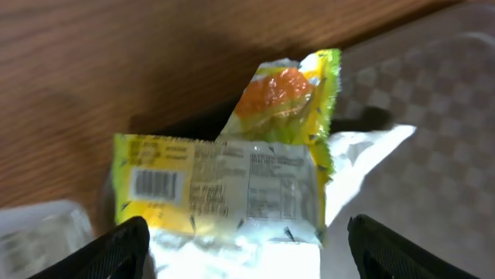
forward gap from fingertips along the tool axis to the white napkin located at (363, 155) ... 5.5 cm
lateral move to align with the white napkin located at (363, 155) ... right 6.6 cm
